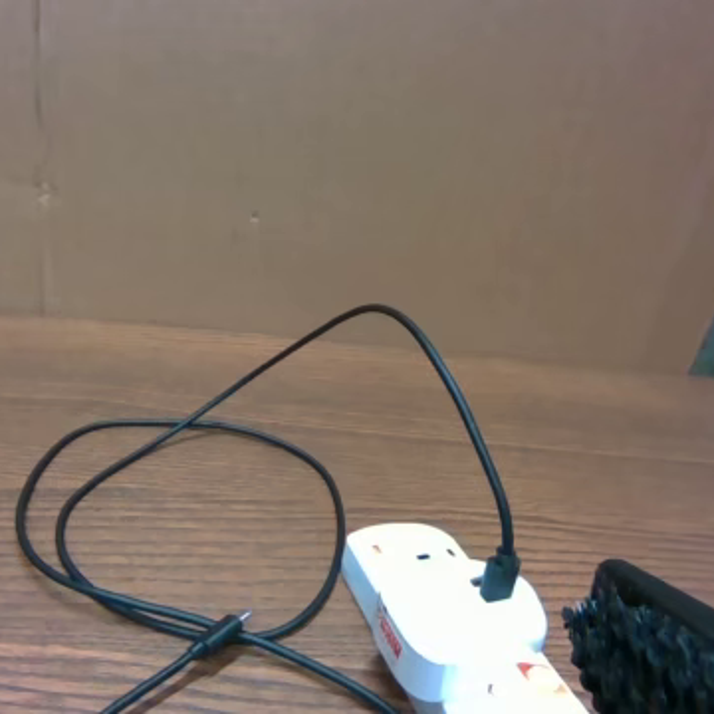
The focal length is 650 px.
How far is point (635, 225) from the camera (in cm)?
60.0
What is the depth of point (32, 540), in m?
0.35
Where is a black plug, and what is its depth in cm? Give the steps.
Position in the image: (502, 564)
Opposite edges: (493, 601), (507, 552)
Span in the image = √((507 - 493)² + (601 - 552)²) = 51 px
Physical span ≈ 2.2 cm
Distance = focal length · physical span / span in the image = 650 · 2.2 / 51 = 28.0 cm
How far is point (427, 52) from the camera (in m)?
0.54
